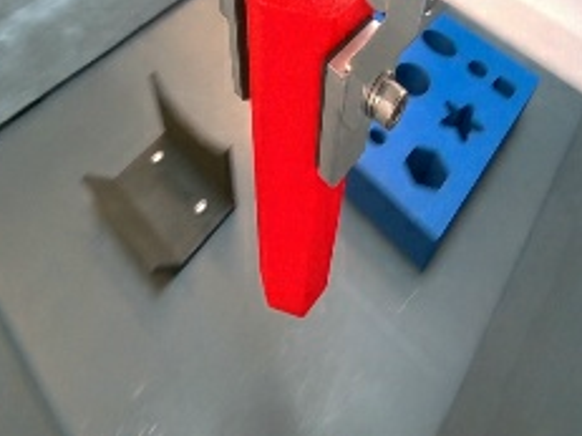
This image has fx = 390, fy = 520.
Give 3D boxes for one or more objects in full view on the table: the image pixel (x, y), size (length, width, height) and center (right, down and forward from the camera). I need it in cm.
- black metal bracket: [165, 205]; [12.1, 10.9, 5.4]; [-13.8, -3.0, 40.3] cm

